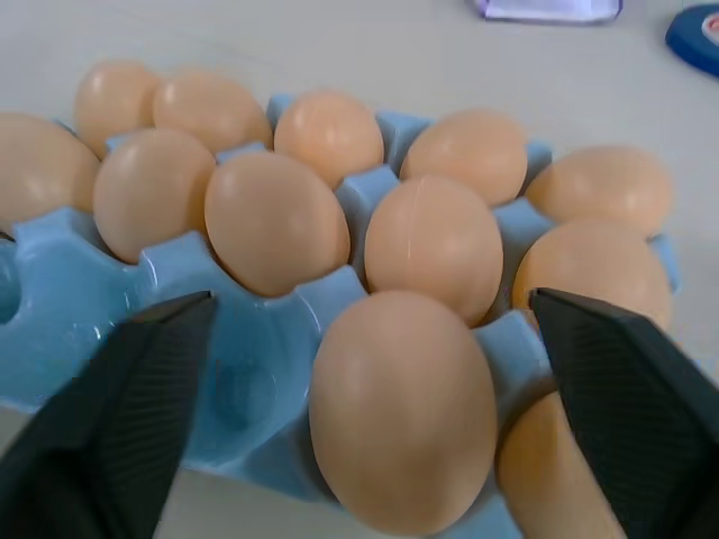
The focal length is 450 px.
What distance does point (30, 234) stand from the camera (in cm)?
13.2

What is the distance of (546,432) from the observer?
0.311 feet

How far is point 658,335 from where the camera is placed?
0.070 meters

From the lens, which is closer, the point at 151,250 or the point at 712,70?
the point at 151,250

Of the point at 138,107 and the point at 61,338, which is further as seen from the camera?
the point at 138,107

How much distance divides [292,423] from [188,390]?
0.029m

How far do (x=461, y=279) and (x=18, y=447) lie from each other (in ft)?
0.323

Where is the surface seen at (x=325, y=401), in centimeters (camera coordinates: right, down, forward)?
(-0.6, 2.8, 9.4)

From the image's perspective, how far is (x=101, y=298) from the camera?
0.130 metres

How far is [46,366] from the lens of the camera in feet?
0.391

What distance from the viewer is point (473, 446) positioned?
3.50 inches

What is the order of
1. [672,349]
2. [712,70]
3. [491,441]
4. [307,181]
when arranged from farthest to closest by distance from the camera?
[712,70] > [307,181] > [491,441] > [672,349]

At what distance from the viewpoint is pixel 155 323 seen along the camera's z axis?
73mm

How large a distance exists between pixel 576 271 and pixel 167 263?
0.115 m

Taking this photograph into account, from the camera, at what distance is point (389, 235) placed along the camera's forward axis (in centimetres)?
12.4

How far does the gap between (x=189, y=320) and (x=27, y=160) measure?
0.360 ft

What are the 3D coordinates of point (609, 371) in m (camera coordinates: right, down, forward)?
(0.042, 0.017, 0.072)
